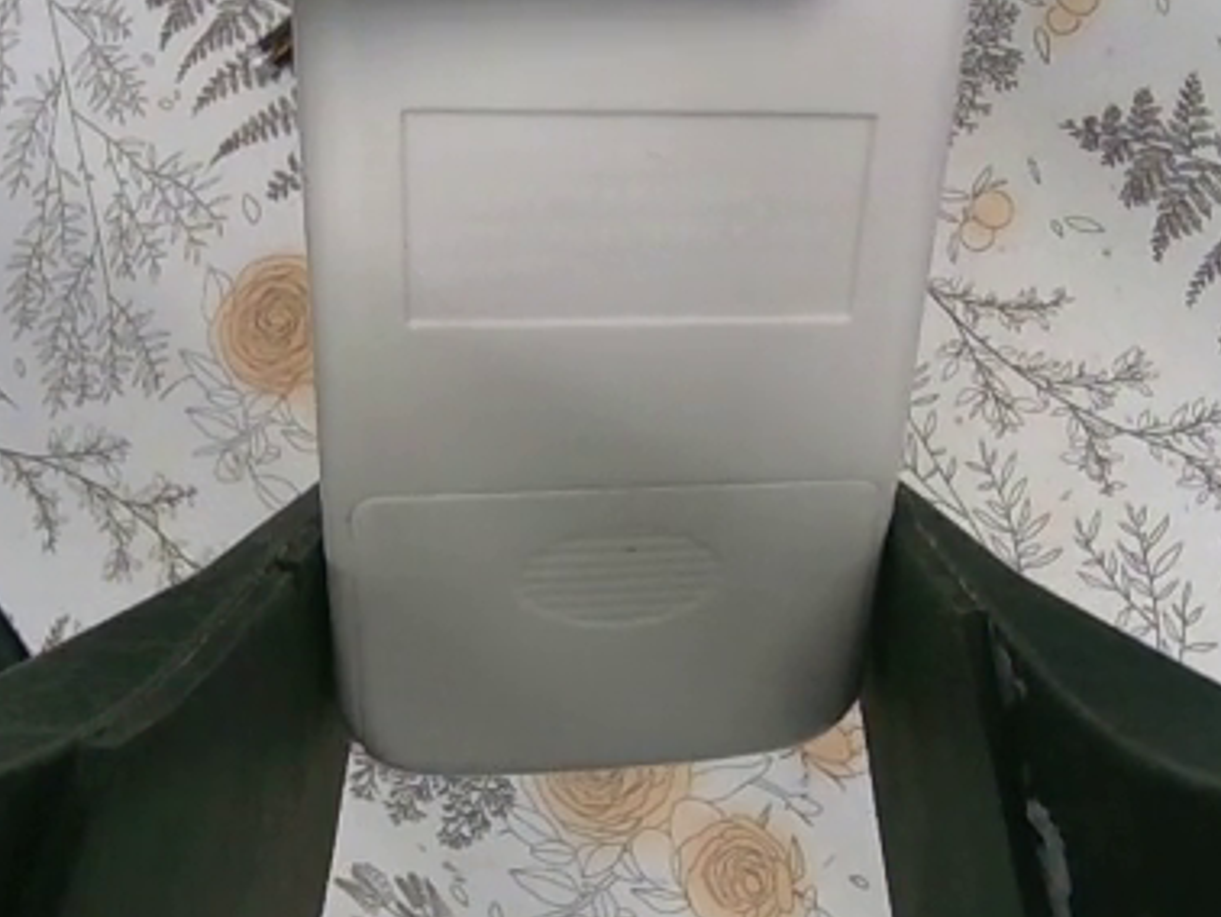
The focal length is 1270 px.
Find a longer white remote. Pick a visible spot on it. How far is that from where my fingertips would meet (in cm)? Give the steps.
Where the fingertips would meet: at (612, 503), depth ~ 14.9 cm
Longer white remote: at (618, 198), depth ~ 10.2 cm
Forward = object depth - fingertip depth = 10.2 - 14.9 = -4.7 cm
Right of the fingertips ~ 0.1 cm
Down from the fingertips ~ -3.0 cm
Distance = sqrt(forward**2 + right**2 + down**2) = sqrt((-4.7)**2 + 0.1**2 + (-3.0)**2) = 5.6 cm
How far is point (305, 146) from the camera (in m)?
0.099
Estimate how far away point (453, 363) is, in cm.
10.6
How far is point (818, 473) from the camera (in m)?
0.115
